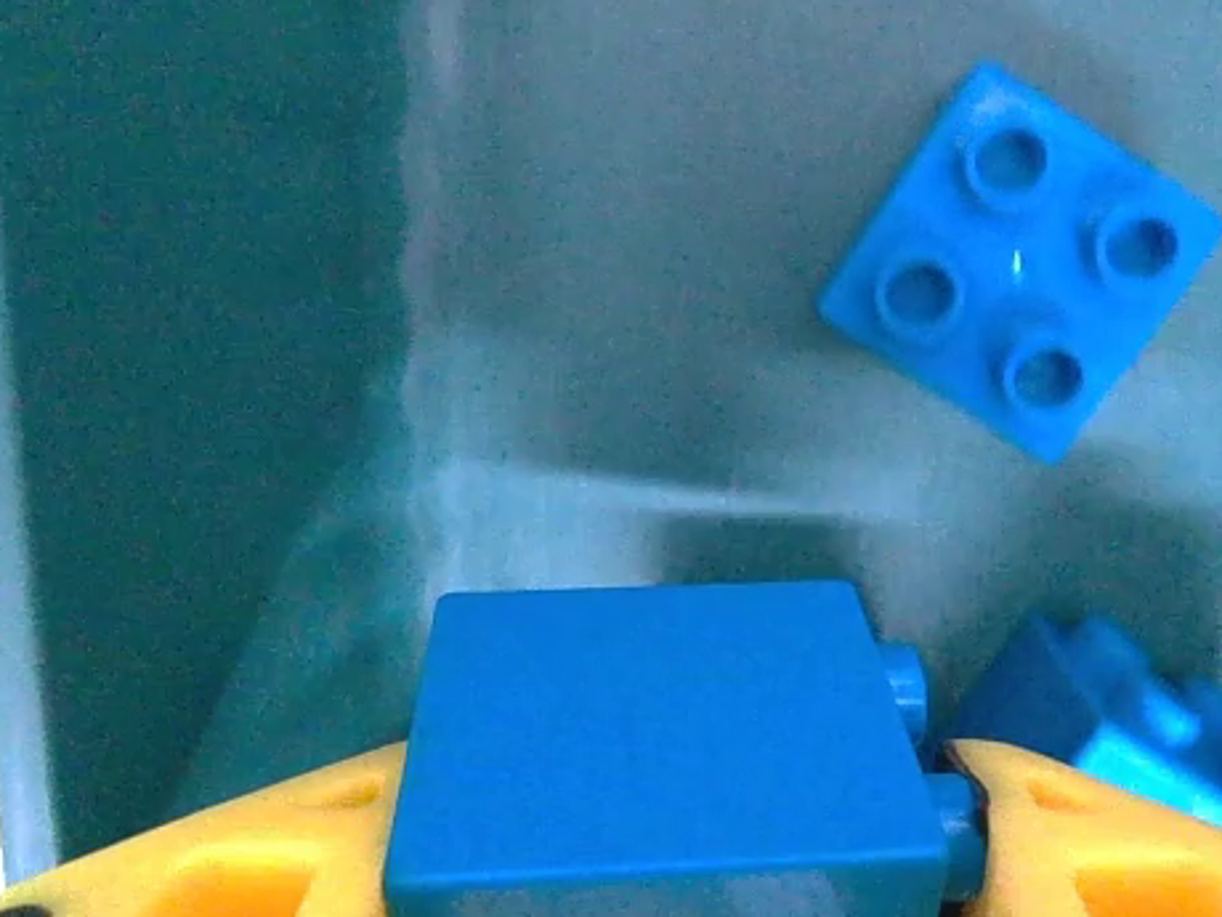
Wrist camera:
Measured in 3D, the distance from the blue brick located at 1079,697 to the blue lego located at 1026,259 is 49 mm.
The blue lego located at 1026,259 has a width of 31 mm.
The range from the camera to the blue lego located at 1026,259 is 110 mm.
